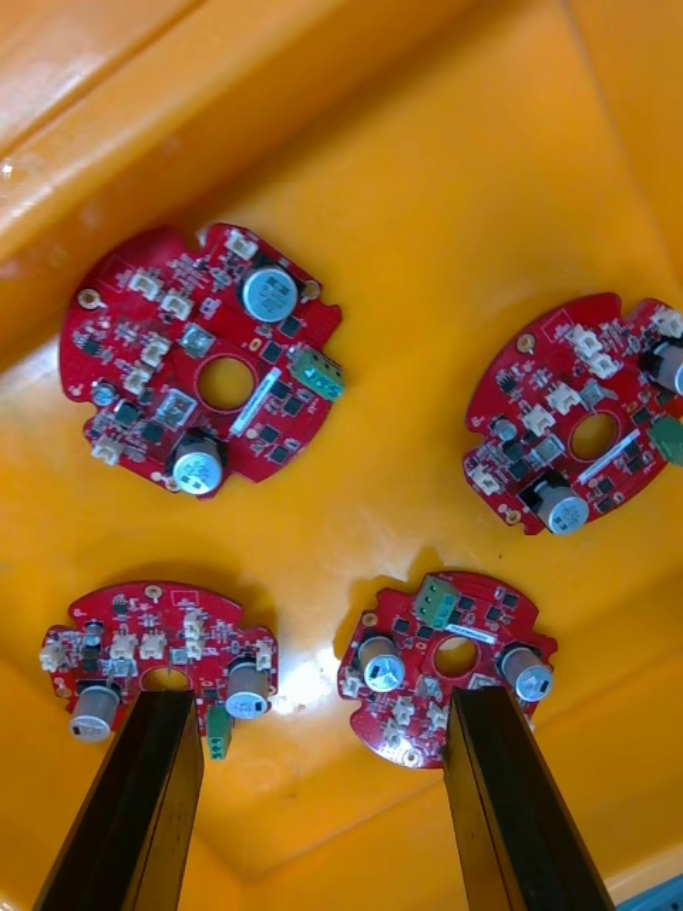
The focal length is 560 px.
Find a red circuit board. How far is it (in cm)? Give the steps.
Pixel: (394, 615)
Edges: (355, 732), (506, 585)
Span in pixels = √((506 − 355)² + (732 − 585)²) = 211 px
Real span ≈ 8.9 cm
Depth = focal length × real span ÷ span in pixels = 560 × 8.9 ÷ 211 = 23.6 cm
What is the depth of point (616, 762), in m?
0.24
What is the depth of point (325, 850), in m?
0.27
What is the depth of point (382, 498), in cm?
21.7
